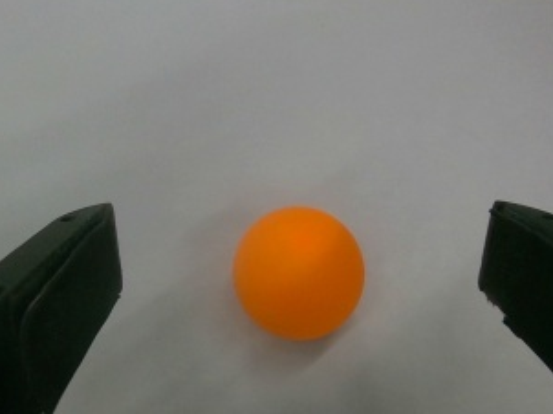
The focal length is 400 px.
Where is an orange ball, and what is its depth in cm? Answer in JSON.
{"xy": [299, 268], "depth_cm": 10.9}
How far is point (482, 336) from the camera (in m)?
0.142
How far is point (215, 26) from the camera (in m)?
0.196
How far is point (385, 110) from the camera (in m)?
0.185
